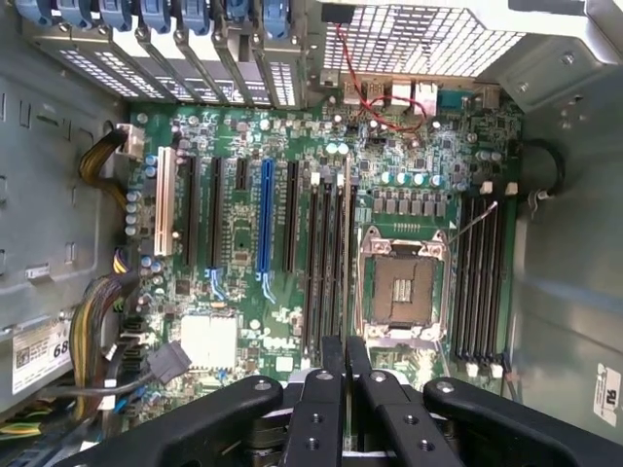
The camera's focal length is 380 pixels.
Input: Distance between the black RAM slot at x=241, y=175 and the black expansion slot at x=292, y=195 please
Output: 43 mm
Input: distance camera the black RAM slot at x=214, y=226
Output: 308 mm
